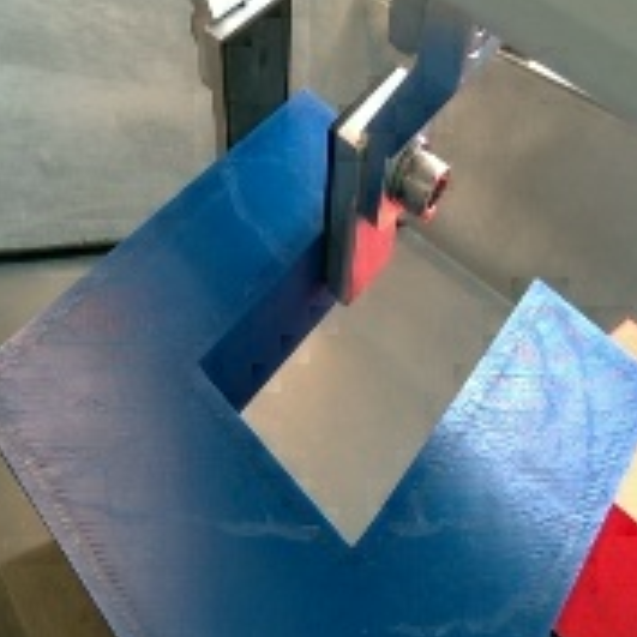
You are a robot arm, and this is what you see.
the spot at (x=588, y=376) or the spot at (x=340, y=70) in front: The spot at (x=588, y=376)
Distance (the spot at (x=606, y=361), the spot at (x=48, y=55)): 12.4 in
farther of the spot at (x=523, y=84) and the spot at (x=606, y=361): The spot at (x=523, y=84)
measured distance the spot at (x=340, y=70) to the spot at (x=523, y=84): 6.7 in
